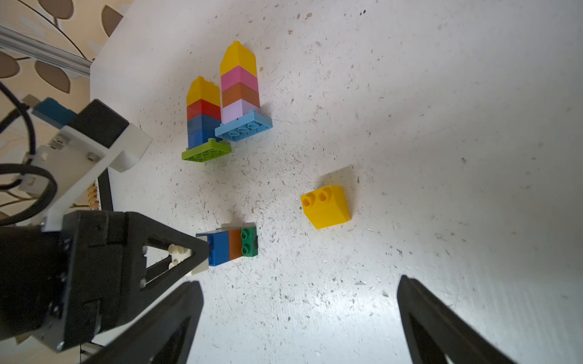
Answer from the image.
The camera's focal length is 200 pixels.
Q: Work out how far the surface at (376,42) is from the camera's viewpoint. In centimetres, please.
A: 19 cm
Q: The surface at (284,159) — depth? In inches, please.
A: 9 in
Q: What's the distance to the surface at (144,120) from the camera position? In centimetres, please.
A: 42 cm
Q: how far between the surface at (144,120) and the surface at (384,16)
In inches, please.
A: 18 in
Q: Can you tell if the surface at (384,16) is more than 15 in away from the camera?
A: no
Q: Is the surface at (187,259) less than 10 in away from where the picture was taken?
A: yes
